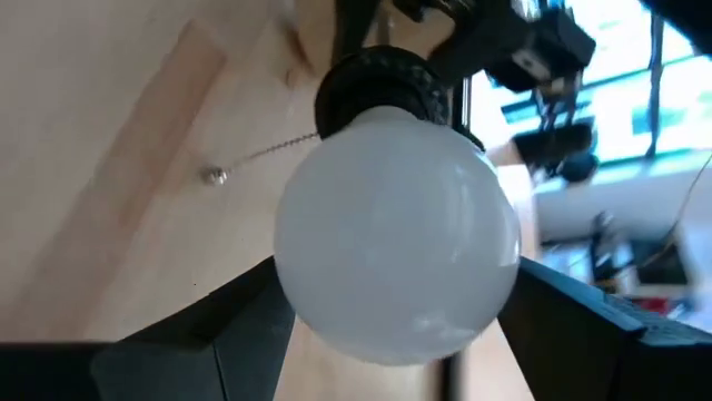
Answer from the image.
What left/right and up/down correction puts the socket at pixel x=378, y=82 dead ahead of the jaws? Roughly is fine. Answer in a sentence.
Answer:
Move 4mm left and 50mm up to align with the socket at pixel x=378, y=82.
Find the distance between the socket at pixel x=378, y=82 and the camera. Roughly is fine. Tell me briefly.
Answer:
Roughly 147mm from the viewpoint.
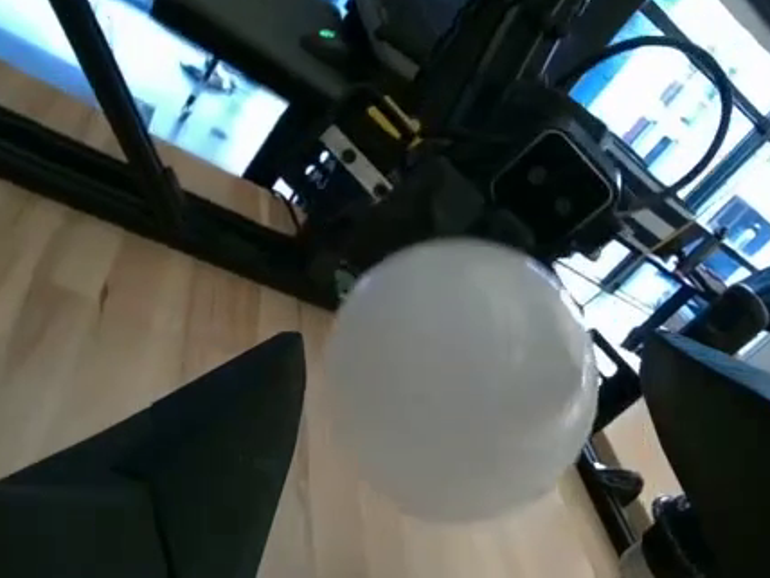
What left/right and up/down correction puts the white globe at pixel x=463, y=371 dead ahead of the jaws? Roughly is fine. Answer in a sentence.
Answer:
Move 3mm left and 1mm down to align with the white globe at pixel x=463, y=371.
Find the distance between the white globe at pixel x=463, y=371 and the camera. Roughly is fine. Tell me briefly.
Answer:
Roughly 106mm from the viewpoint.
